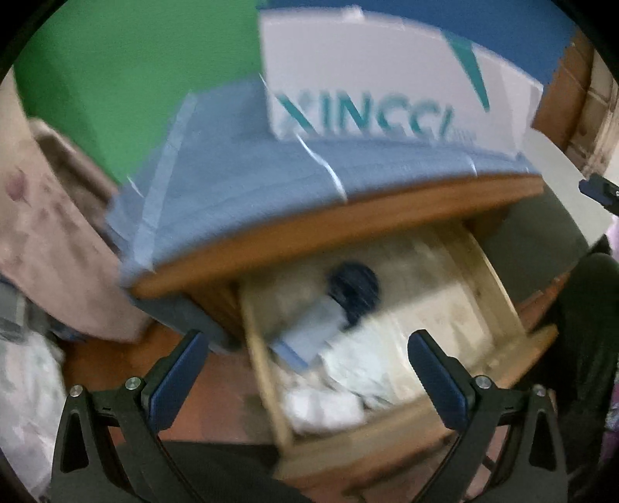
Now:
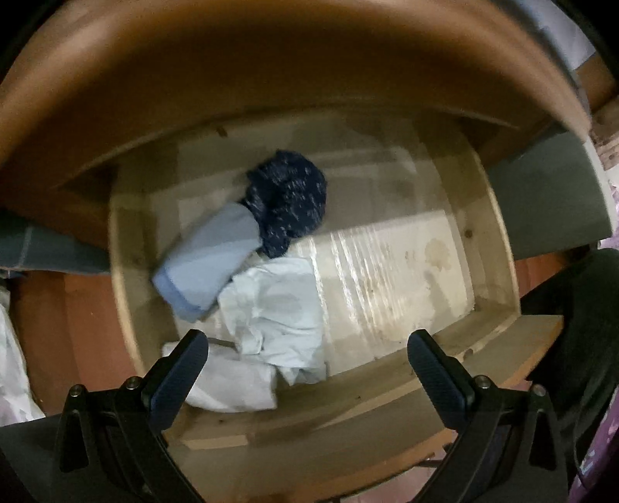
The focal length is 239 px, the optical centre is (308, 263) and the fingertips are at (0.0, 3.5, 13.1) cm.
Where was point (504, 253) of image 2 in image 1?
[504, 300]
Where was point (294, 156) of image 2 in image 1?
[357, 264]
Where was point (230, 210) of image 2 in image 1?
[323, 301]
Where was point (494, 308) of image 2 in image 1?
[506, 339]
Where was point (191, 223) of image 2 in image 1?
[291, 311]
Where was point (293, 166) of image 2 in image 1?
[358, 270]
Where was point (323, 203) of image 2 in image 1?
[377, 290]
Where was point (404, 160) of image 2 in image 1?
[425, 251]
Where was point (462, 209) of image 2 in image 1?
[471, 278]
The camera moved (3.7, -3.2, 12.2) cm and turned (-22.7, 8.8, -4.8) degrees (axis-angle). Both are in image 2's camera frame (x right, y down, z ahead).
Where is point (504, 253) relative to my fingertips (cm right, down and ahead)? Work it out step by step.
Same point in image 1: (504, 300)
Lens distortion: too large to triangulate
Depth ≈ 19.9 cm
Right of the camera ≈ 21.7 cm
Down from the camera ≈ -1.0 cm
From the fingertips = (right, down, depth) − fingertips = (21.7, -1.0, 19.9) − (0.0, 3.5, 13.1) = (21.7, -4.5, 6.8) cm
Between the fingers? no
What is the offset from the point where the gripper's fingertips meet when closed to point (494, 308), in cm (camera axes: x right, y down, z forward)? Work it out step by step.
Same point in image 1: (506, 339)
Lens distortion: too large to triangulate
Depth ≈ 22.5 cm
Right of the camera ≈ 23.0 cm
Down from the camera ≈ 5.6 cm
From the fingertips = (right, down, depth) − fingertips = (23.0, 5.6, 22.5) − (0.0, 3.5, 13.1) = (23.0, 2.1, 9.4) cm
Between the fingers? no
